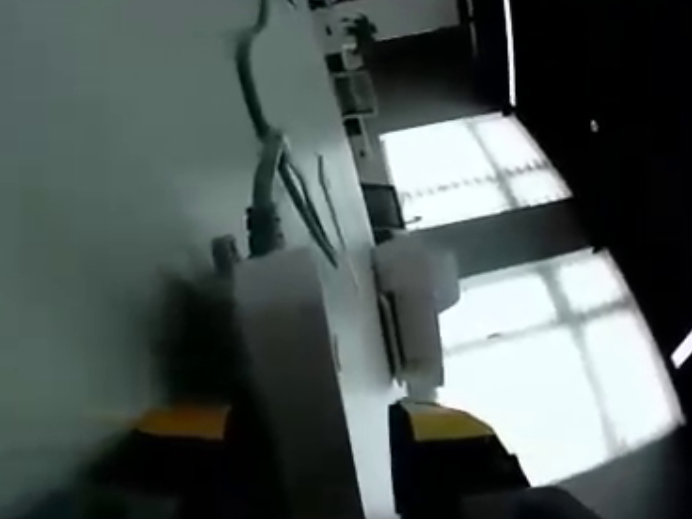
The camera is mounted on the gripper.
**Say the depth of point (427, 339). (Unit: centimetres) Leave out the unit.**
112.7

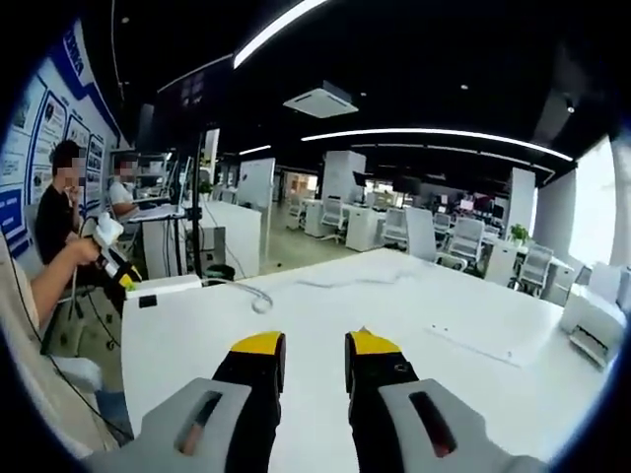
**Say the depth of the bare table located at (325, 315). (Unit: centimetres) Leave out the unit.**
45.5

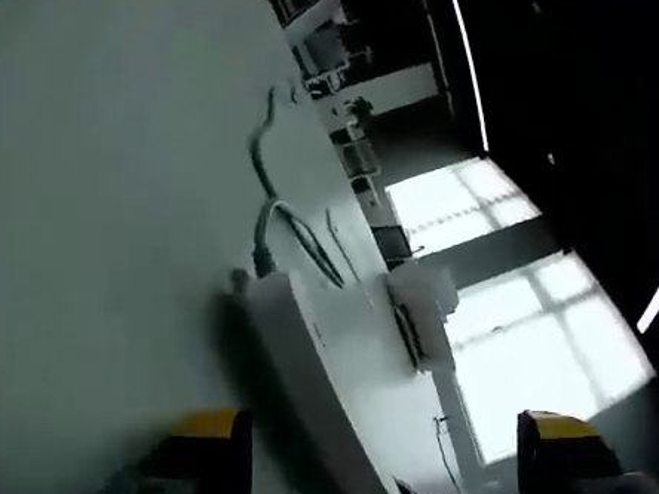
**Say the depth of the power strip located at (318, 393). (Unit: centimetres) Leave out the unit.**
14.2

